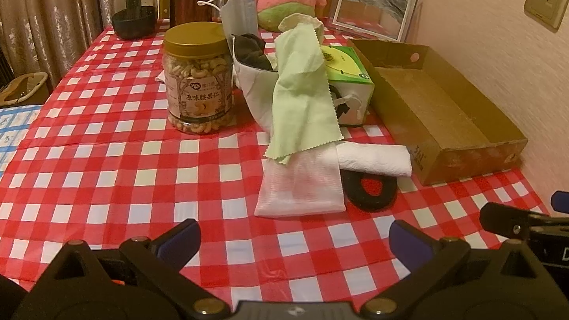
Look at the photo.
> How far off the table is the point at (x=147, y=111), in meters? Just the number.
0.000
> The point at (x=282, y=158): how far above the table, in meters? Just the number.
0.040
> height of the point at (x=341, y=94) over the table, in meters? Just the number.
0.060
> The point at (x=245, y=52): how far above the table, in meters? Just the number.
0.117
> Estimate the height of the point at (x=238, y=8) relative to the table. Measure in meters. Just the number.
0.156
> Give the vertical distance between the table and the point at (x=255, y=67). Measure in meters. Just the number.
0.104
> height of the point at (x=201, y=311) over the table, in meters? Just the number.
0.206
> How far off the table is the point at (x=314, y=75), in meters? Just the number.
0.102
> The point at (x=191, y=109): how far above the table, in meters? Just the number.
0.038
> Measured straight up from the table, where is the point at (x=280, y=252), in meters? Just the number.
0.000
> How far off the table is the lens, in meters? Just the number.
0.271
